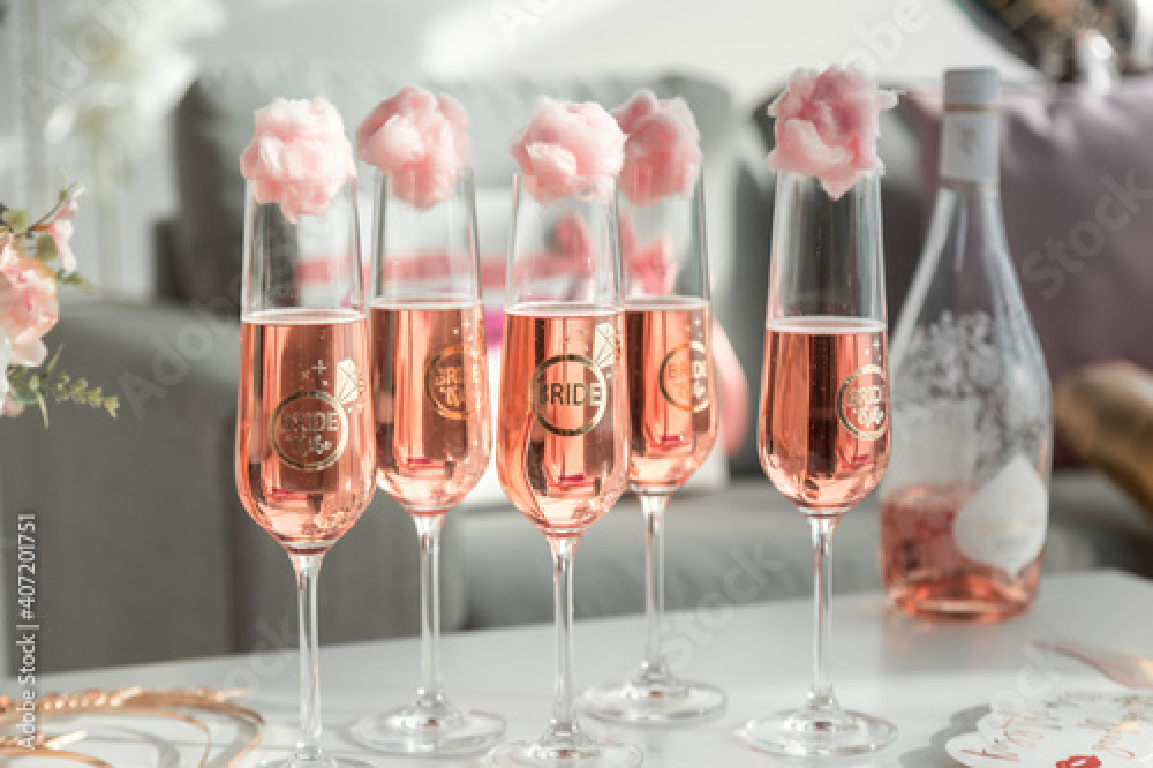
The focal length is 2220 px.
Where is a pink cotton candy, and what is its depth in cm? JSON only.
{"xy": [829, 128], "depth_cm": 92.8}
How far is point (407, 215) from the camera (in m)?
0.95
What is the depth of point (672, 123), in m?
0.99
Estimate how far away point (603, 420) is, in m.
0.90
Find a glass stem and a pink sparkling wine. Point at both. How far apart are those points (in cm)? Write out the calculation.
Glass stem: pixel (307, 656), depth ~ 89.9 cm
Pink sparkling wine: pixel (305, 425), depth ~ 88.0 cm
Gap in the image plane ~ 9.4 cm
Depth gap = 89.9 - 88.0 = 1.9 cm
Distance = sqrt(gap in the image plane**2 + depth gap**2) = sqrt(9.4**2 + 1.9**2) = 9.6 cm
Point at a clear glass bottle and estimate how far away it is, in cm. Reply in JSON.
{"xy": [965, 397], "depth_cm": 121.3}
